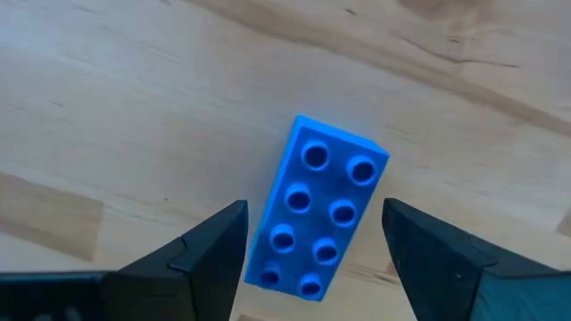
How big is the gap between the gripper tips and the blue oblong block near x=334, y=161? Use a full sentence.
The blue oblong block near x=334, y=161 sits 2.5 cm from the gripper's fingertips.

